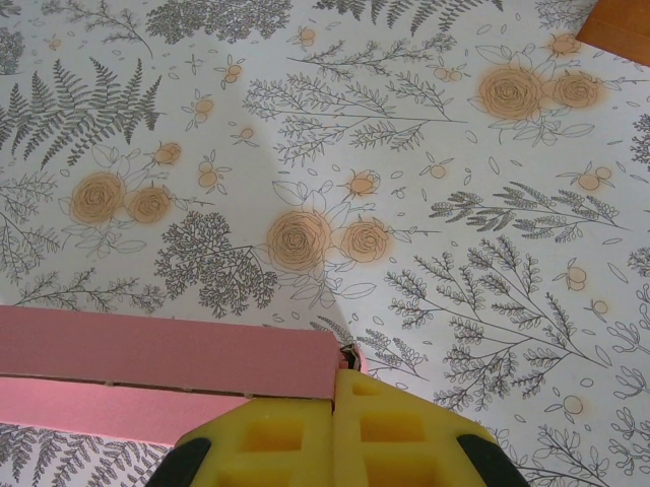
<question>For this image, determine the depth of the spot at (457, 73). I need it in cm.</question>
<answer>27.4 centimetres</answer>
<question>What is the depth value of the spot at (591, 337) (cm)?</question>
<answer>21.1 centimetres</answer>
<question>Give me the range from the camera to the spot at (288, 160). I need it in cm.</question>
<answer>26.6 centimetres</answer>
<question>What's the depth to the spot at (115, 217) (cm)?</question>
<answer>26.7 centimetres</answer>
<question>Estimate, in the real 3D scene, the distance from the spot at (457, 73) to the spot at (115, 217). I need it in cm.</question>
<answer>25.5 centimetres</answer>
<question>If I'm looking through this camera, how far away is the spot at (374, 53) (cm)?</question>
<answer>28.8 centimetres</answer>
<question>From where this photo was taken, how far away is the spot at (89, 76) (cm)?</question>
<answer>31.2 centimetres</answer>
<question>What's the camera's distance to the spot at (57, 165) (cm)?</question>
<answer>28.7 centimetres</answer>
